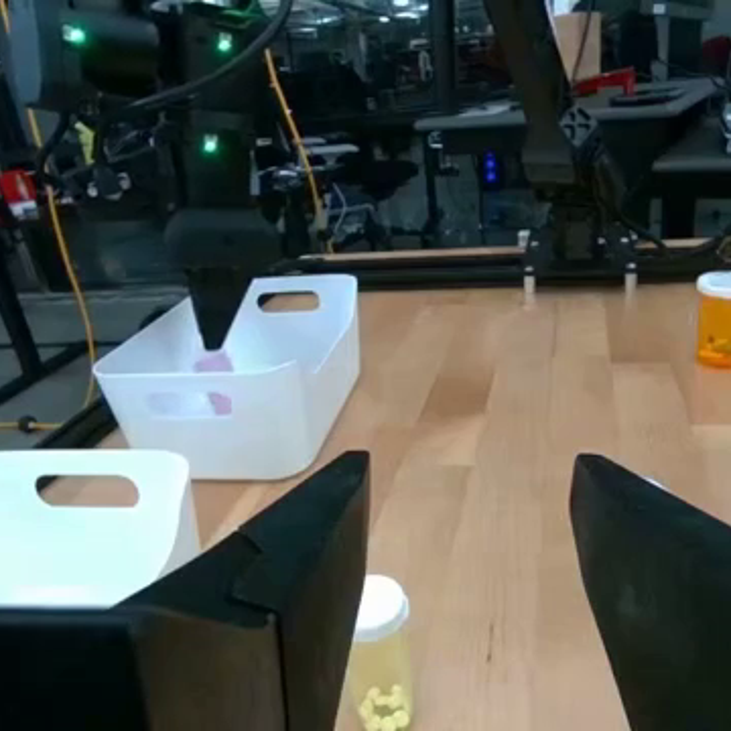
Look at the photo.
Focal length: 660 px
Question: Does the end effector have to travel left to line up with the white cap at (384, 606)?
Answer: Yes.

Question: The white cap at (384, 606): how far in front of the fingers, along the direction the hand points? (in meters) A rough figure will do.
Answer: 0.10 m.

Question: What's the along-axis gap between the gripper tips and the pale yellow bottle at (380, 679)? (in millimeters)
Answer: 100 mm.

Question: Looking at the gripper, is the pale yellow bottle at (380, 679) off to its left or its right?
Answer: Left.

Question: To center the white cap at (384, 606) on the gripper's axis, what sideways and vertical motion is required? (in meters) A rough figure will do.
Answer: 0.02 m to the left; 0.11 m down.

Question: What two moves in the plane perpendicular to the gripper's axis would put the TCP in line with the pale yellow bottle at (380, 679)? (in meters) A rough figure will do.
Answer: 0.02 m to the left; 0.14 m down.

